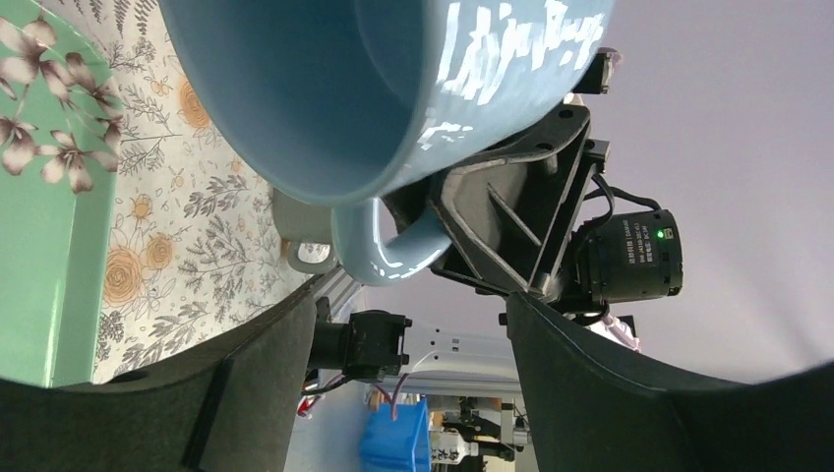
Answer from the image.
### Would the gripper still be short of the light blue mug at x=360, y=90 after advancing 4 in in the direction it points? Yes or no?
No.

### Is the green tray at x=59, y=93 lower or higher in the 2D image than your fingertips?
Higher.

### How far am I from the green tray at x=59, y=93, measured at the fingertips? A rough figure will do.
Approximately 10 in.

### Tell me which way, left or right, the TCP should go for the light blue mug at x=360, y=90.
Left.

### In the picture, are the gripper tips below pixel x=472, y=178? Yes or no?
Yes.

